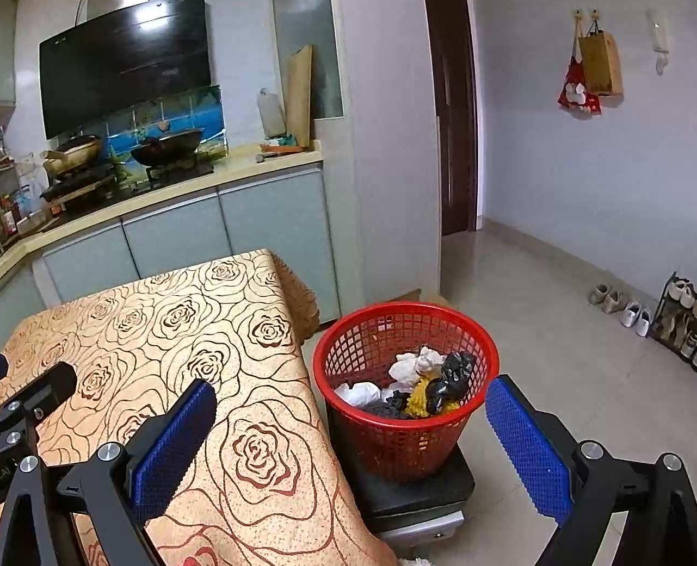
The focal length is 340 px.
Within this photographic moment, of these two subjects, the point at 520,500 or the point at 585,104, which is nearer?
the point at 520,500

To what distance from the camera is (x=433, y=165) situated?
3.415 feet

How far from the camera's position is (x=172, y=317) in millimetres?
459

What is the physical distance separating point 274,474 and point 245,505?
0.037 metres

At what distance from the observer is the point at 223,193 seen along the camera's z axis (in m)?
1.061

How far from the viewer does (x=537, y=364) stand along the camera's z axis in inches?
45.60

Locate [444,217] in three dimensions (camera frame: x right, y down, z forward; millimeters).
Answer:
(678, -469, 2284)

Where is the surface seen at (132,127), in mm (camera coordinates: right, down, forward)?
(-1027, -745, 1225)

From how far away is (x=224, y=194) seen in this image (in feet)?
3.497

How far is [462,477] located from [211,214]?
1.059 meters

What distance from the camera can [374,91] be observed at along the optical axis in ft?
2.817

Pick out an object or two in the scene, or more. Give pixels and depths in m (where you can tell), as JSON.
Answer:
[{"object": "rack", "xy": [691, 323]}, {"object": "round red plastic mesh basket", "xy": [353, 334]}, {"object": "low black-topped stool", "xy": [418, 492], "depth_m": 0.376}]

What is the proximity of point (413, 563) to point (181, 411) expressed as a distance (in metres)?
0.340

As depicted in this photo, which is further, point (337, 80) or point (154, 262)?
point (154, 262)

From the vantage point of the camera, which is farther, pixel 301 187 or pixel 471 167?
pixel 471 167

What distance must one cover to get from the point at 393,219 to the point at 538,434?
1.031 m

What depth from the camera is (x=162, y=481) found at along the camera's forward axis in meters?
0.067

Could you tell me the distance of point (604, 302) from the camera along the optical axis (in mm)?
1359
